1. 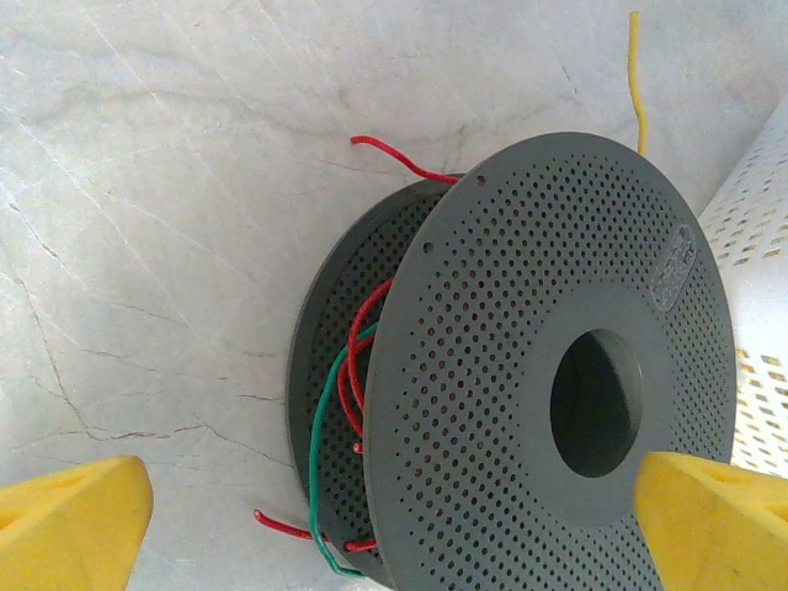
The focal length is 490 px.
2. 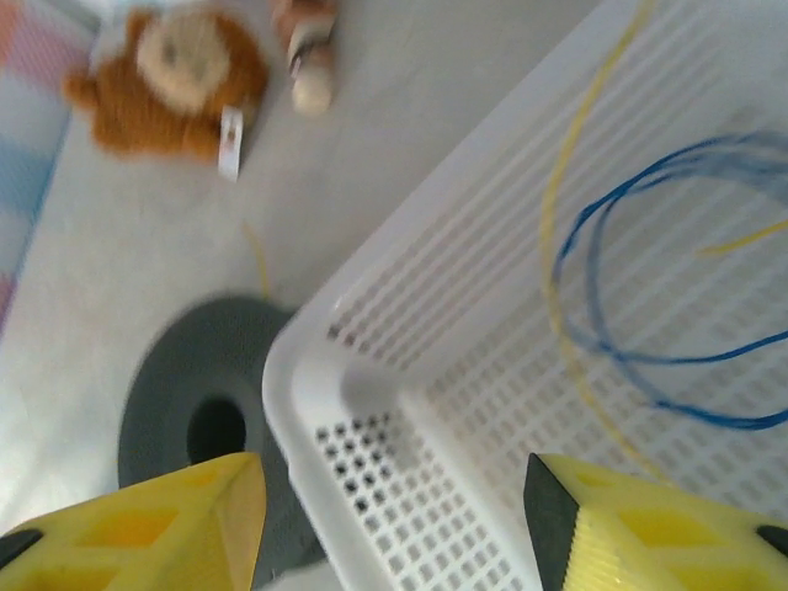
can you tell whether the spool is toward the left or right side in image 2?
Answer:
left
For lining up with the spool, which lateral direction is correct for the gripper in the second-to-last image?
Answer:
right
